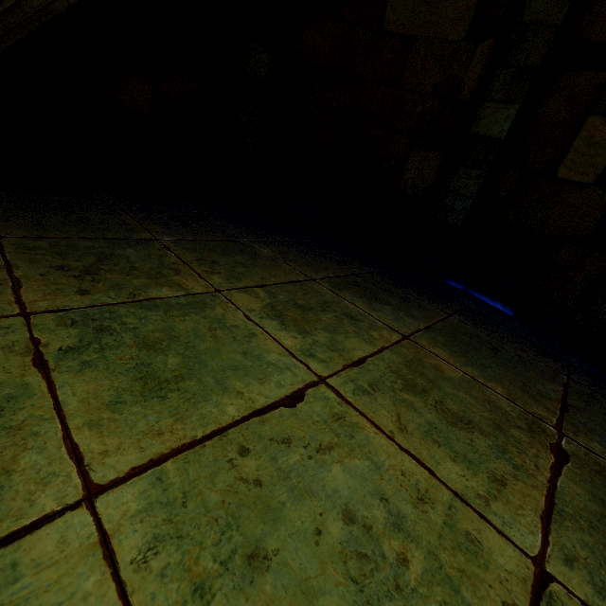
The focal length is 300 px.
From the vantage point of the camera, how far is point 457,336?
287cm

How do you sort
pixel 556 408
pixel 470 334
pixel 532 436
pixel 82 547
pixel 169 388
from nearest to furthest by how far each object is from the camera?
pixel 82 547, pixel 169 388, pixel 532 436, pixel 556 408, pixel 470 334

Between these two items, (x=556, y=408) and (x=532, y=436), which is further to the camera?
(x=556, y=408)

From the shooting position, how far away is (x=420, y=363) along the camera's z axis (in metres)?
2.22

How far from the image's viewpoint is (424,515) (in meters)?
1.17

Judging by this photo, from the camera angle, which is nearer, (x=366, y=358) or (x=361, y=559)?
(x=361, y=559)

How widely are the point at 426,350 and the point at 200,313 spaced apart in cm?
175

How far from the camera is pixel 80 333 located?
60.5 inches

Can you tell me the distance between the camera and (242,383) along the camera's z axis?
1.54 meters

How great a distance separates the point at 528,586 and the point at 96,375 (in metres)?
1.84

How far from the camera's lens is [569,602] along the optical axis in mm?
1034

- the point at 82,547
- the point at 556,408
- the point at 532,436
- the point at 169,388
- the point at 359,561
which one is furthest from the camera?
the point at 556,408

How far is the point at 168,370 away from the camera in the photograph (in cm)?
148

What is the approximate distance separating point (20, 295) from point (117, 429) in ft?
3.71

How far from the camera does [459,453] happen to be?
59.9 inches

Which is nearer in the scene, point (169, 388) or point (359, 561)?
point (359, 561)

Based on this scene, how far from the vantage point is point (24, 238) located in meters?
2.26

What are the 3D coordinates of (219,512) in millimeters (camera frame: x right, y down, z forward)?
(-273, 682, 985)

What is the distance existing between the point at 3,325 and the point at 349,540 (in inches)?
70.2

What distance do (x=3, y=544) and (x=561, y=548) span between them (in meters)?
1.88

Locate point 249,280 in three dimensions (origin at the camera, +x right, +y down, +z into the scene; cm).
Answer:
(-48, -20, 270)

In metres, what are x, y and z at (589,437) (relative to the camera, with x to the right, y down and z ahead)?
(1.85, 0.87, 1.96)

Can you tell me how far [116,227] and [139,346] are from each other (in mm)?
1944
